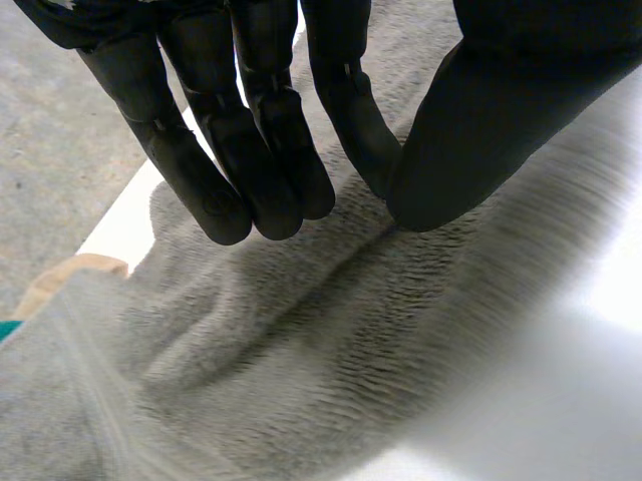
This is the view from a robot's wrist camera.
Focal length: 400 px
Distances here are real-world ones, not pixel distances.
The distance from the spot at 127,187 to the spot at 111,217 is 5.9cm.
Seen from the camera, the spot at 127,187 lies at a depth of 55.5cm.
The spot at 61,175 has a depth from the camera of 51.3cm.
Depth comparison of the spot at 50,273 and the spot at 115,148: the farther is the spot at 115,148.
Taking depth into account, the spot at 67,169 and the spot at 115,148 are 6.7cm apart.
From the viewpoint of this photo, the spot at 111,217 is 51.7cm away.
